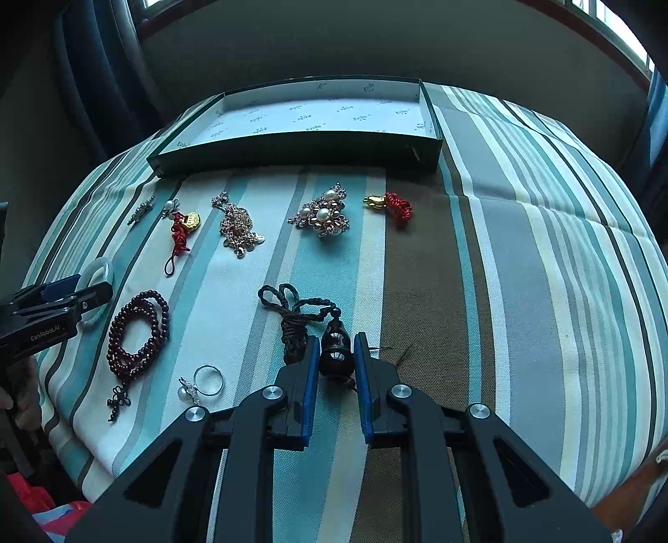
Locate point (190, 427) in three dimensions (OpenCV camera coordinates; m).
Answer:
(-0.042, 0.042, 0.055)

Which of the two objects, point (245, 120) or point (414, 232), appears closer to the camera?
point (414, 232)

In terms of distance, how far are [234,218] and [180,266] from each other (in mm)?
59

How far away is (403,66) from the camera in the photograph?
0.556 meters

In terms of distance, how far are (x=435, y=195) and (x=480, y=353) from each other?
0.129m

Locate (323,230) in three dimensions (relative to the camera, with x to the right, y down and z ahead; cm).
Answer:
(-0.8, -3.3, 16.9)

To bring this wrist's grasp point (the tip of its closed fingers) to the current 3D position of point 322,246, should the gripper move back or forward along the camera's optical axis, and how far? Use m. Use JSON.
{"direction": "forward", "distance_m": 0.044}

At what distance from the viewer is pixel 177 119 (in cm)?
47.4

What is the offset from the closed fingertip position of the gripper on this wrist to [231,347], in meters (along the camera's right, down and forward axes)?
(-0.064, 0.004, 0.012)

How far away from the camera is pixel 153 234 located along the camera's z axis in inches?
8.03

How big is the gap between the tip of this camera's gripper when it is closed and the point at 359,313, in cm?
2.8

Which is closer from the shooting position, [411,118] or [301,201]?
[301,201]

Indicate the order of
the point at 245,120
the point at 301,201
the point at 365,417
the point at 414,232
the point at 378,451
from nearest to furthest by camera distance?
the point at 365,417 → the point at 378,451 → the point at 414,232 → the point at 301,201 → the point at 245,120

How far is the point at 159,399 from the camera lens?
4.91 inches

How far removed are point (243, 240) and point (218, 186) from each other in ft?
0.305

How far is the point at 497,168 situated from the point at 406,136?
0.116 m

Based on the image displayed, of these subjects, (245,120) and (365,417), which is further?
(245,120)

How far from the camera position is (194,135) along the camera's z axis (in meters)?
0.305

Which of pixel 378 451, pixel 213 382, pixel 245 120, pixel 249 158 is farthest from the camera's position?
pixel 245 120

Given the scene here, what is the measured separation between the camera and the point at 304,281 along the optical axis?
0.527ft

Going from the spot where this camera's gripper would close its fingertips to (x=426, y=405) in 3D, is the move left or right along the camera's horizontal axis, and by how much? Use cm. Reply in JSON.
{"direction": "right", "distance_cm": 2.7}

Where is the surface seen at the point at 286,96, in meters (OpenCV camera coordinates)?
(-0.082, -0.302, 0.334)

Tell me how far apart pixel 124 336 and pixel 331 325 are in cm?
17.0

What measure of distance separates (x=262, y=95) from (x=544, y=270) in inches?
17.94

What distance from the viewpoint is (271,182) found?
0.218 m

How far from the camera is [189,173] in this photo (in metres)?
0.250

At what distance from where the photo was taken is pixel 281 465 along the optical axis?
10.5cm
